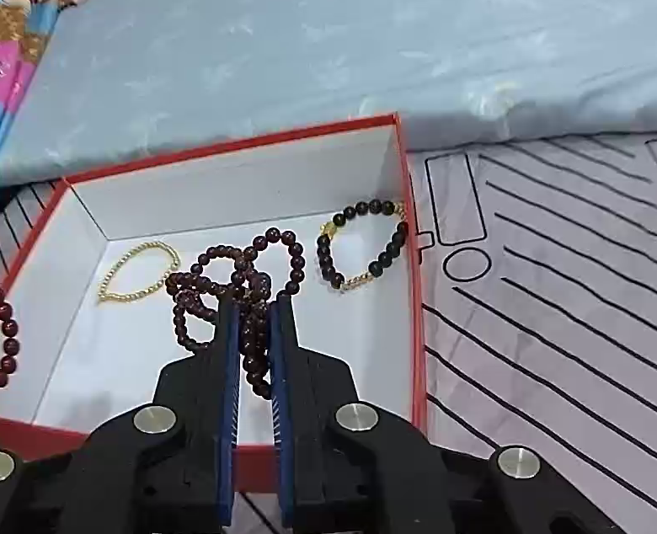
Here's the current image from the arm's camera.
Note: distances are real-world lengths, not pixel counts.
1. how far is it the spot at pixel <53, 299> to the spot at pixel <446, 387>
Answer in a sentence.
The distance from the spot at pixel <53, 299> to the spot at pixel <446, 387> is 9.5 inches.
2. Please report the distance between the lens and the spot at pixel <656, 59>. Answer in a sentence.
Looking through the camera, the spot at pixel <656, 59> is about 11.7 inches away.
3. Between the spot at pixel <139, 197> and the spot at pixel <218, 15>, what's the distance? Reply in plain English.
Straight-line distance, the spot at pixel <139, 197> to the spot at pixel <218, 15>: 11.4 inches.
